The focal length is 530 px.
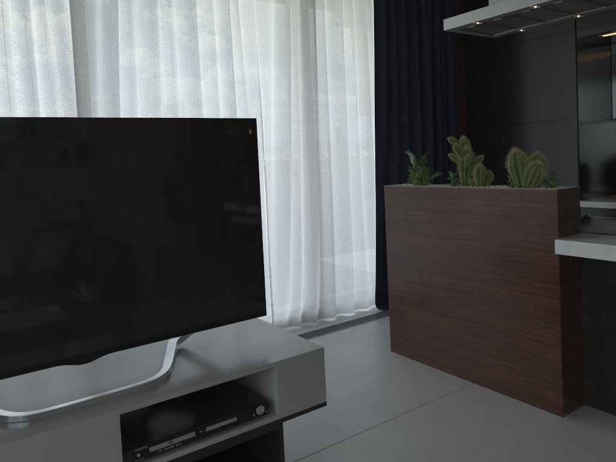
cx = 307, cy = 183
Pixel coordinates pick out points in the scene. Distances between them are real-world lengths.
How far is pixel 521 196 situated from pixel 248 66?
1.85m

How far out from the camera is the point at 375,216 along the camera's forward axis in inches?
155

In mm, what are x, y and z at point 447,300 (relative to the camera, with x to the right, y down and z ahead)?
(713, 596, 2708)

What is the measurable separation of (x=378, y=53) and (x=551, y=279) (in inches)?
87.0

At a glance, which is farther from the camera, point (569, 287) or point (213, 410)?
point (569, 287)

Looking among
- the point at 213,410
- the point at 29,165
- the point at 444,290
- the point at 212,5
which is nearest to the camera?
the point at 29,165

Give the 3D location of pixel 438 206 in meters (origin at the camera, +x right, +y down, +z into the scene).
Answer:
(0.67, 0.12, 2.72)

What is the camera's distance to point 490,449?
203 centimetres

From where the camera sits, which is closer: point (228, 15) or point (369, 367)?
point (369, 367)

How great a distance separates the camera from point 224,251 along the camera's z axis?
1.80 meters

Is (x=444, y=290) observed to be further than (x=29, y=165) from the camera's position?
Yes

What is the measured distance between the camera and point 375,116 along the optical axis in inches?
153

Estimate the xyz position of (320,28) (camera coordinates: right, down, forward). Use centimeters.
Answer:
(9, -107, 367)

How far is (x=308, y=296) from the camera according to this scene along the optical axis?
3.65 meters

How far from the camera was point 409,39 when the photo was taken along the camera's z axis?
13.5 ft

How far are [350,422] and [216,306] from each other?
0.93 meters

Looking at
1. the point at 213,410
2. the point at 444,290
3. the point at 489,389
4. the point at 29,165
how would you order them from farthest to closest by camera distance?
the point at 444,290 → the point at 489,389 → the point at 213,410 → the point at 29,165

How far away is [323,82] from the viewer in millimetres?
3683

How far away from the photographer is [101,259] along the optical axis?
5.15ft

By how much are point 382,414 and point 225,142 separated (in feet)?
4.64

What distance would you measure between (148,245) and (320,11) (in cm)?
251

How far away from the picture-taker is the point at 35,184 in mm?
1467

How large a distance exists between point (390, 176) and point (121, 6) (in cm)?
218
